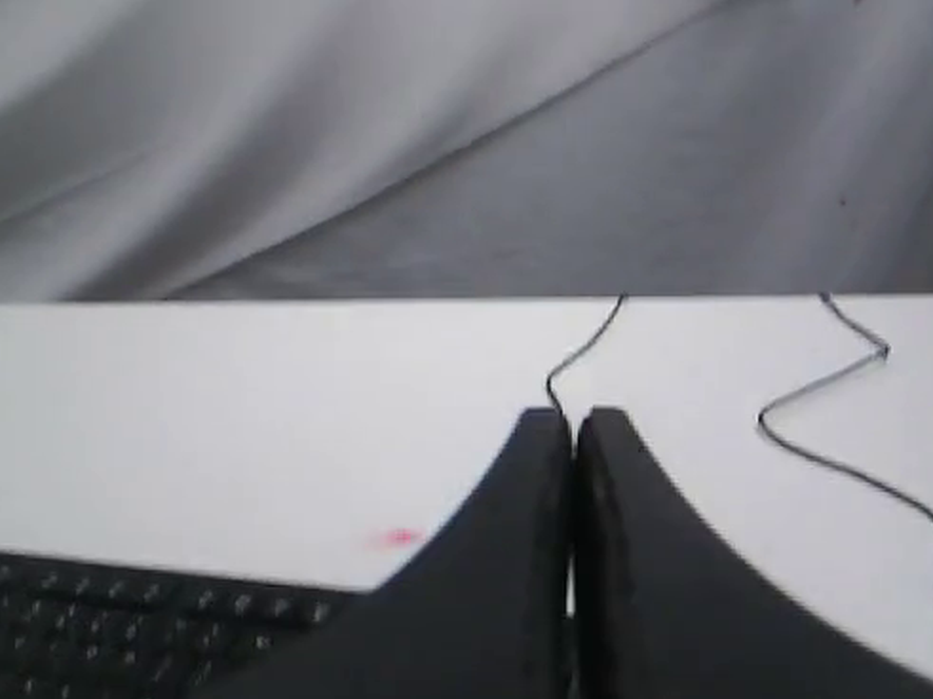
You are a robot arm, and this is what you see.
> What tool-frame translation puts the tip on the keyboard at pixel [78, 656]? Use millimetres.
202 mm to the left, then 221 mm down, then 217 mm forward
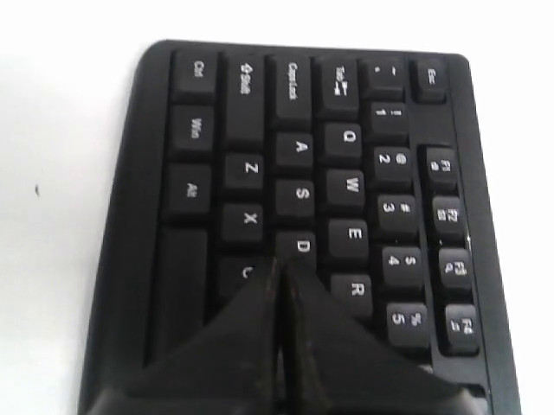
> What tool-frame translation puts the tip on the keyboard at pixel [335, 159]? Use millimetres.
22 mm to the right, then 28 mm up, then 55 mm forward
